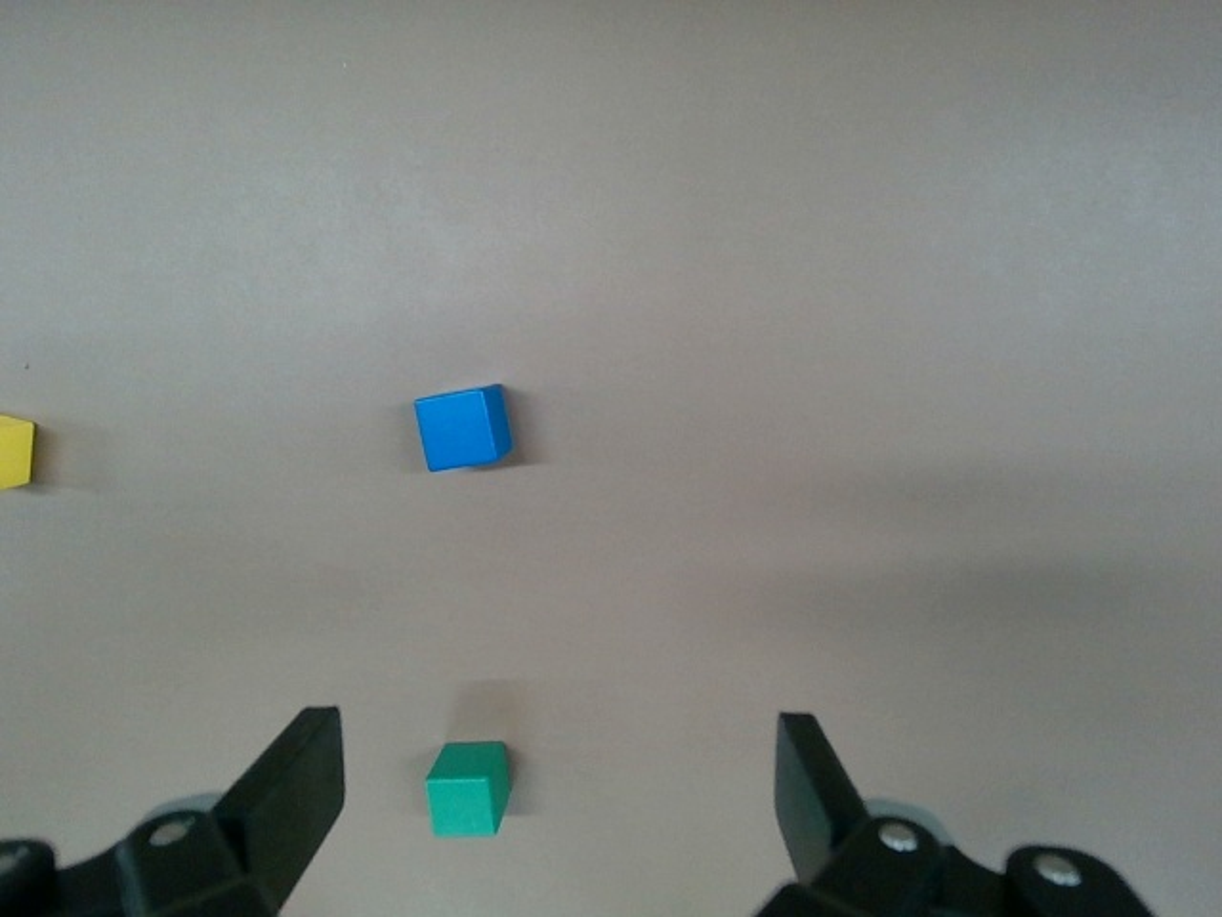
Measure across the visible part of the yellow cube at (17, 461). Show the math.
True span ≈ 5.1 cm
Edge pixels: (17, 419), (17, 486)
Span in pixels = 486 - 419 = 67 px
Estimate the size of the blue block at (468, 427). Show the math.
True span ≈ 6.0 cm
Edge pixels: (421, 436), (508, 421)
Span in pixels = √((508 - 421)² + (436 - 421)²) = 88 px
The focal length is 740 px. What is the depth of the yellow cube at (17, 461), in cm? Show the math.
Depth = focal length × true span / span in pixels = 740 × 5.1 / 67 = 56.3 cm
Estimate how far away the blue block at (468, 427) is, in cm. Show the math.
Depth = focal length × true span / span in pixels = 740 × 6.0 / 88 = 50.5 cm
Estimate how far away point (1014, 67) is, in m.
0.470
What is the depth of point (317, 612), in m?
0.579
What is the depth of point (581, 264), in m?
0.514
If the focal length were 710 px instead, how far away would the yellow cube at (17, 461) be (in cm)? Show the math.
Depth = focal length × true span / span in pixels = 710 × 5.1 / 67 = 54.0 cm
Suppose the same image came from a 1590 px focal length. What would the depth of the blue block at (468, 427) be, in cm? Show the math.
Depth = focal length × true span / span in pixels = 1590 × 6.0 / 88 = 108.4 cm
